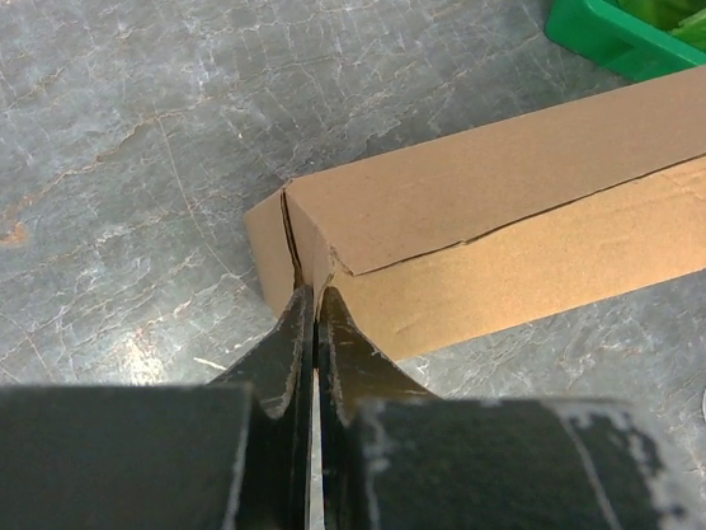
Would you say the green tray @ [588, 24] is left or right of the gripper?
Right
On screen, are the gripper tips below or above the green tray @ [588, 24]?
Below
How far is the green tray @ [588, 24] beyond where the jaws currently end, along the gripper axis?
25.7 centimetres
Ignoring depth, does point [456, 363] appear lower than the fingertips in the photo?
Yes
